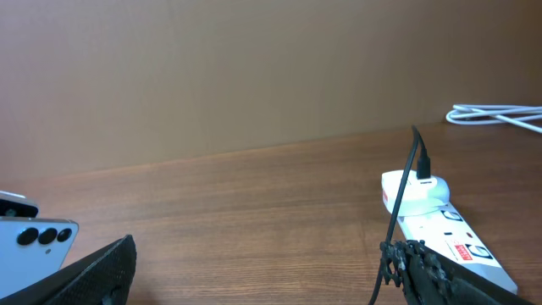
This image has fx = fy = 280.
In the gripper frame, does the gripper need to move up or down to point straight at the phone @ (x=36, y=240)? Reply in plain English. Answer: For pointing at the phone @ (x=36, y=240), the required vertical shift in the gripper's own frame is down.
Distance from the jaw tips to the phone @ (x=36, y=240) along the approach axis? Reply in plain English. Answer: Depth-wise, along the approach, the phone @ (x=36, y=240) lies in front of the fingers by 9.6 cm.
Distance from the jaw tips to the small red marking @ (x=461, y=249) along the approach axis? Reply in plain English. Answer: Depth-wise, along the approach, the small red marking @ (x=461, y=249) lies in front of the fingers by 13.0 cm.
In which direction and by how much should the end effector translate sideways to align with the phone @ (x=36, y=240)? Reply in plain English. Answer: Centering the tool tip on the phone @ (x=36, y=240) calls for a sideways translation of 18.6 cm left.
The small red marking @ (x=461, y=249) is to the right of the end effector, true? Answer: yes
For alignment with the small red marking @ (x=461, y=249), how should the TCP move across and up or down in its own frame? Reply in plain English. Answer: The alignment correction needed for the small red marking @ (x=461, y=249) in the end effector's frame is 18.6 cm right and 12.4 cm down.
